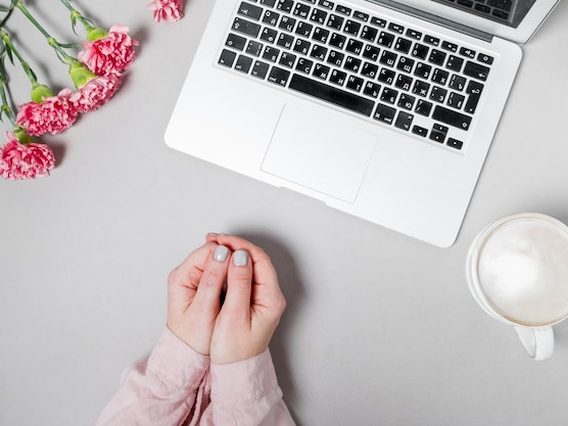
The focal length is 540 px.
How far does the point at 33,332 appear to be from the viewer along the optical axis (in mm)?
681

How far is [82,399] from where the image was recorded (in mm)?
675

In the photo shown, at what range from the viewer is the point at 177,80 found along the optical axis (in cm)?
69

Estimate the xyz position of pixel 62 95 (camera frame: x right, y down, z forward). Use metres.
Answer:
(-0.27, -0.14, 0.66)

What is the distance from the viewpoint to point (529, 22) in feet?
1.99

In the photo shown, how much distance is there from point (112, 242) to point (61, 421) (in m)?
0.23

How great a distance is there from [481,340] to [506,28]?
1.20ft

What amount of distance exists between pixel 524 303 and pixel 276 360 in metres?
0.30

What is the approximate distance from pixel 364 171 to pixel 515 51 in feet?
0.75

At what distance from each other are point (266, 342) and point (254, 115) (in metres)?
0.27

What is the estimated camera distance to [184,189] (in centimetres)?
68

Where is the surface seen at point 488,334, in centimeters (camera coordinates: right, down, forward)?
(25, 15, 66)

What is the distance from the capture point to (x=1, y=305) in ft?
2.24

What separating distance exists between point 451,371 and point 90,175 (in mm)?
507

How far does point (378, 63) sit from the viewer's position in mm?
641

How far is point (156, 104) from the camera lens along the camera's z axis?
0.69 meters

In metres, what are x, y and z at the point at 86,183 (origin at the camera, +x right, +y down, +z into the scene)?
(-0.25, -0.04, 0.69)

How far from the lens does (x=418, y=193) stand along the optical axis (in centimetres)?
64
